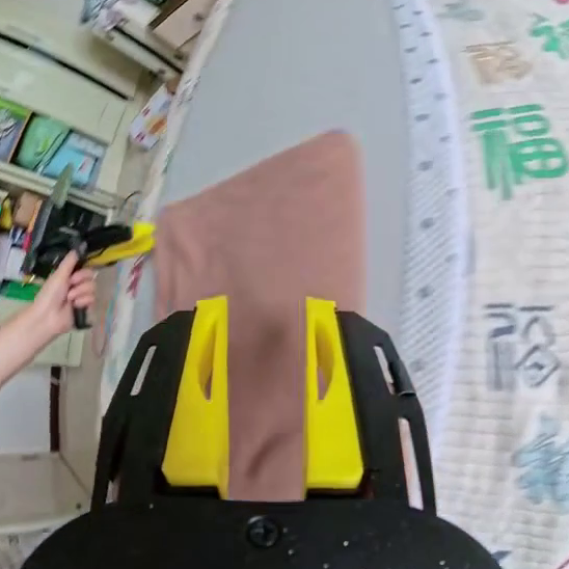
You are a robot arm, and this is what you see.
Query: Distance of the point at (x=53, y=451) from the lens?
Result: Approximately 83.4 inches.
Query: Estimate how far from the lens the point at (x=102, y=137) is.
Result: Close to 80.0 inches.
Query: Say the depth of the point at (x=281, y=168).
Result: Around 16.2 inches.
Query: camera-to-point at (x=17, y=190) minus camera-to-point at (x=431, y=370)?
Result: The point at (x=17, y=190) is 52.5 inches farther back.
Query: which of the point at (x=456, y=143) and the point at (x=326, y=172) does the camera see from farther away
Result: I'd go with the point at (x=326, y=172).
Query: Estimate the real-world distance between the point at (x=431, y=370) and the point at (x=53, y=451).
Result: Looks like 136.8 inches.
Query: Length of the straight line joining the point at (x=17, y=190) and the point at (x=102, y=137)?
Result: It's about 32.2 inches.
